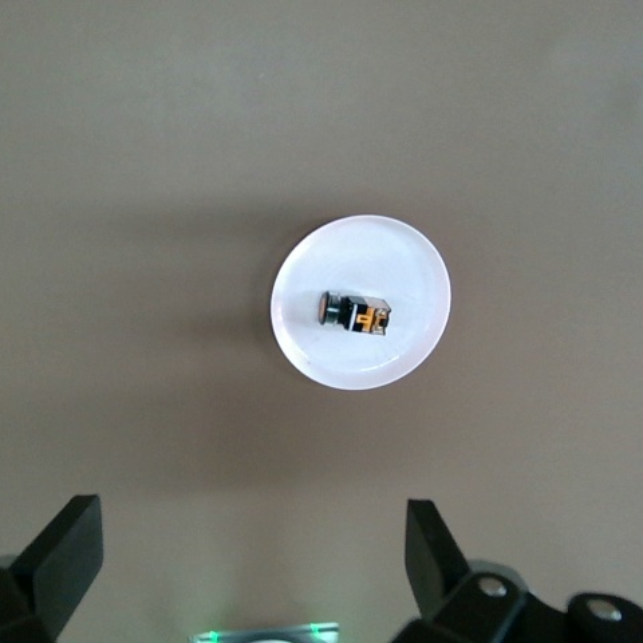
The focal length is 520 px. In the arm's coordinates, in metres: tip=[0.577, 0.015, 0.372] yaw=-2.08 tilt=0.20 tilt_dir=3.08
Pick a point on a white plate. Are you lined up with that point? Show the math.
White plate: at (371, 255)
Going straight down, the gripper lands at: (244, 272)
Offset right in the image ≈ 0.128 m
Offset up in the image ≈ 0.017 m
Image right, in the arm's axes = (cos(yaw), sin(yaw)) = (cos(-2.08), sin(-2.08)) = (-0.487, -0.873)
Image up, in the arm's axes = (-sin(yaw), cos(yaw)) = (0.873, -0.487)
Move = offset right · image right + offset up · image up = 0.128 · (-0.487, -0.873) + 0.017 · (0.873, -0.487) = (-0.047, -0.120) m
New position = tip + move = (0.577, 0.015) + (-0.047, -0.120) = (0.530, -0.105) m
Distance to move = √((-0.047)² + (-0.120)²) = 0.129 m
Lined up (within 0.02 m)? 0.129 ≥ 0.02, so no
